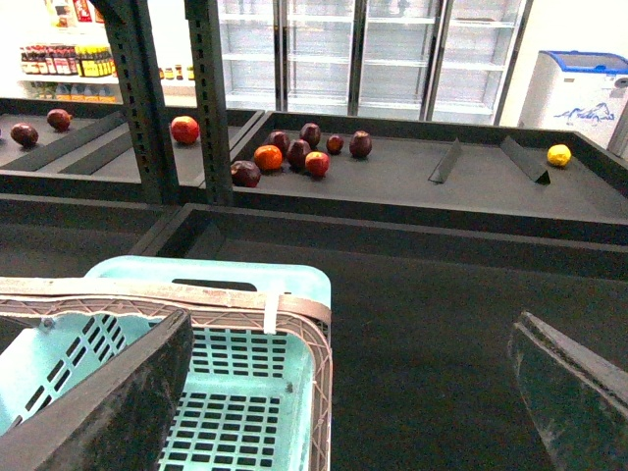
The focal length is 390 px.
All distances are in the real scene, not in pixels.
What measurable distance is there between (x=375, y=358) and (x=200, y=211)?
48.4 centimetres

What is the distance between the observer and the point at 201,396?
53.1 centimetres

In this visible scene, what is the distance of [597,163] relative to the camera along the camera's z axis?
49.07 inches

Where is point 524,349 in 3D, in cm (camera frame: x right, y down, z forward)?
(5.0, 2.6, 9.3)

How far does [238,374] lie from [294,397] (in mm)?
82

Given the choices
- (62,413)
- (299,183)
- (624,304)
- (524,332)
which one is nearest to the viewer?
(62,413)

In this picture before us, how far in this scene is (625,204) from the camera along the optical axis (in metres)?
1.057

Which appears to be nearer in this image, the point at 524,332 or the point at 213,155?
the point at 524,332

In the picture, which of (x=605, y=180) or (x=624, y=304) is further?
(x=605, y=180)

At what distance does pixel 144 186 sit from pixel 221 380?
0.533 metres

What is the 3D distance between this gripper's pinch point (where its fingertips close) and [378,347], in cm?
53.7

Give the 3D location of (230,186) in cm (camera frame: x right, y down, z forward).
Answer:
(-18.7, -12.1, 87.5)

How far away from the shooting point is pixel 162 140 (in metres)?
0.848

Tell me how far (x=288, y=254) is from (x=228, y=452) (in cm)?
42.9

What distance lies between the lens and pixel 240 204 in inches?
36.98

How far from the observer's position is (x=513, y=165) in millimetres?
1312

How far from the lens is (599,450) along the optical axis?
0.239ft

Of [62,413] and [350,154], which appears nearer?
[62,413]

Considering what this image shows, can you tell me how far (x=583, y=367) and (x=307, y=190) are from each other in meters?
1.036

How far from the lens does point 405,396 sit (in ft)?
1.761

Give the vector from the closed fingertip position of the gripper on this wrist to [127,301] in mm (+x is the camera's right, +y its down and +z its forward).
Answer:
(-136, 20, 163)

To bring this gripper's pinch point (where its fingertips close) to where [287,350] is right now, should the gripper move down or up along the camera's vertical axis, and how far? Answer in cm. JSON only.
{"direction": "down", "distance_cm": 11.9}

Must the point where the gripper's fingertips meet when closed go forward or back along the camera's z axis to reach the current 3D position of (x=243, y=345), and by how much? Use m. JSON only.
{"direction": "forward", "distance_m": 0.391}

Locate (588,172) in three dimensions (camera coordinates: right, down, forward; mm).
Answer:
(894, -224, 1263)

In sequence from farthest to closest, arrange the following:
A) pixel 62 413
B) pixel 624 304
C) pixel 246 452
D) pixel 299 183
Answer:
pixel 299 183
pixel 624 304
pixel 246 452
pixel 62 413

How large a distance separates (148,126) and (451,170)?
0.905m

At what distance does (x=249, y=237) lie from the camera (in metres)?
0.855
